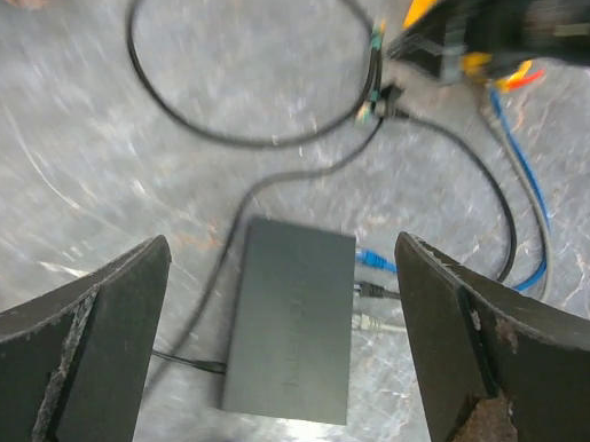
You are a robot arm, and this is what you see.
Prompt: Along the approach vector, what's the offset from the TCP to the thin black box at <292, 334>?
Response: Still 2.4in.

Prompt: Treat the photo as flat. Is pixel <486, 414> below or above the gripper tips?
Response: Pixel <486, 414> appears below the gripper tips in the photo.

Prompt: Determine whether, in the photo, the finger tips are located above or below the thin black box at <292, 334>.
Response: In the photo, the finger tips are above the thin black box at <292, 334>.

